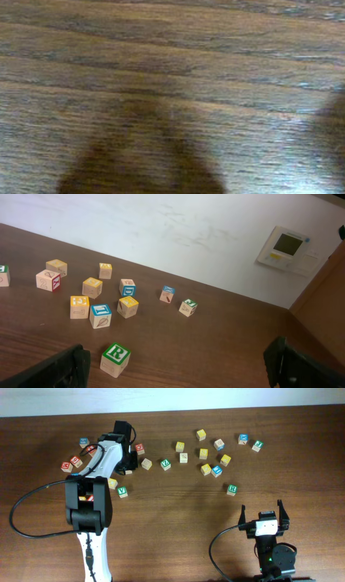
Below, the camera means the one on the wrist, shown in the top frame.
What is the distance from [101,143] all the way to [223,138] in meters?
0.030

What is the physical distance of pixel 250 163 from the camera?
0.099m

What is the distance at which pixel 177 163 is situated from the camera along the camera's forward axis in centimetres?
9.8

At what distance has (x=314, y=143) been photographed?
9.9 cm

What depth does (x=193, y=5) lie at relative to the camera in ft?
0.290

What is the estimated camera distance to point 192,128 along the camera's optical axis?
0.096 m

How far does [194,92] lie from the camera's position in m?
0.093

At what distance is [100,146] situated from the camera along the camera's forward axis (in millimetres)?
95

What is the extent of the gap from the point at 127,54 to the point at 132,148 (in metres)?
0.023

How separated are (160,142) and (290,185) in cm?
3.5

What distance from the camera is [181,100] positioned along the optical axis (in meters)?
0.094

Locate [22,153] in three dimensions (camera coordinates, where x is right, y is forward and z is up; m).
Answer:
(-0.038, 0.094, -0.014)

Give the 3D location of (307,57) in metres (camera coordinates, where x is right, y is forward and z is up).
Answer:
(0.031, 0.093, 0.009)

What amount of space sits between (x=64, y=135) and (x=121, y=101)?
1.7 cm

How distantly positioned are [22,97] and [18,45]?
12mm

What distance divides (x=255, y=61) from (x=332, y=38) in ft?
0.059

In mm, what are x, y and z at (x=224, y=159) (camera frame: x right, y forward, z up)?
(12, 98, -15)

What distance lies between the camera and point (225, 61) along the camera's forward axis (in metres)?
0.092
